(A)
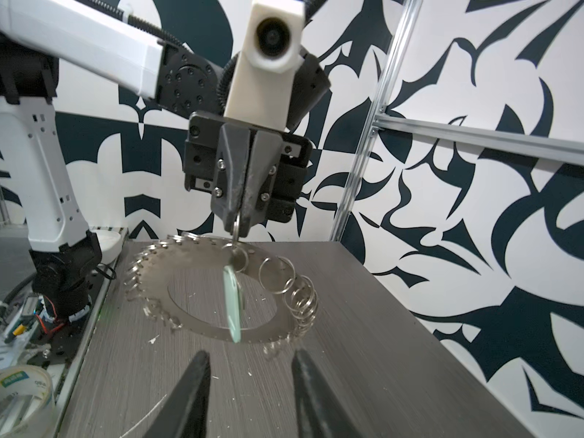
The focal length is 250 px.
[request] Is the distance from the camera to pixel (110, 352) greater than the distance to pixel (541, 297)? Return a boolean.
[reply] False
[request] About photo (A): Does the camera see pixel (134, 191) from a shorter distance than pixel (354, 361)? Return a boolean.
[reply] False
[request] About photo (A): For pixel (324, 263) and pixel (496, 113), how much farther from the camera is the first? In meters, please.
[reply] ~0.201m
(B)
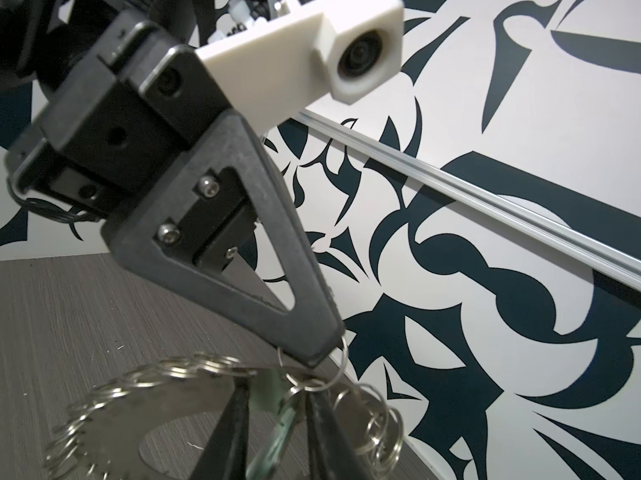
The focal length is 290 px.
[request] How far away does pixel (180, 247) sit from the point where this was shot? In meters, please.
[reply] ~0.099m
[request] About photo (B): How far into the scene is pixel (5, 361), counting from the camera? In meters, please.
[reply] ~0.319m
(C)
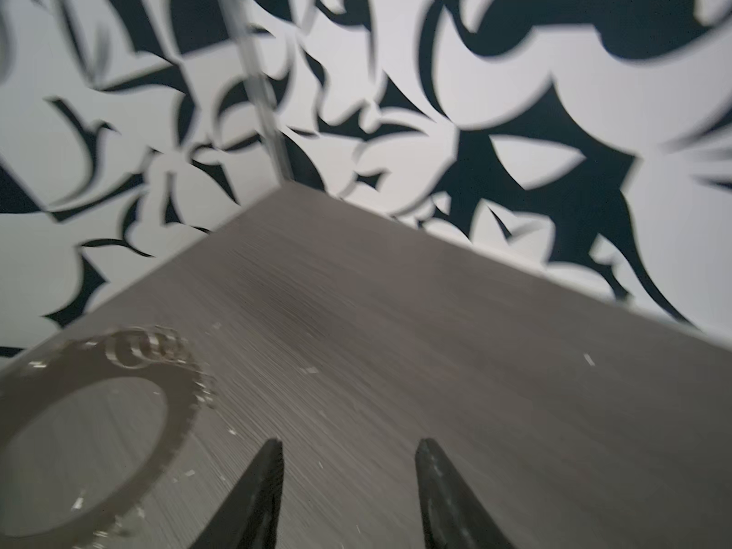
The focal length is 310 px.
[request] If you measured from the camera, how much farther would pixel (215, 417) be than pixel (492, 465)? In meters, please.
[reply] ~0.060m
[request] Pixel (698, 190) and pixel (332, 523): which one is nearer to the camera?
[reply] Pixel (332, 523)
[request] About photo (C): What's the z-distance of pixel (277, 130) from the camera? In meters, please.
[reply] ~0.775m
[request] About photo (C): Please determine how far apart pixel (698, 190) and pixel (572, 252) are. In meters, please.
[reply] ~0.146m
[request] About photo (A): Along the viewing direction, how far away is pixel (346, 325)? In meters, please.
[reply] ~0.566m
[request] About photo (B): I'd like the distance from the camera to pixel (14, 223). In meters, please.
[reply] ~0.466m
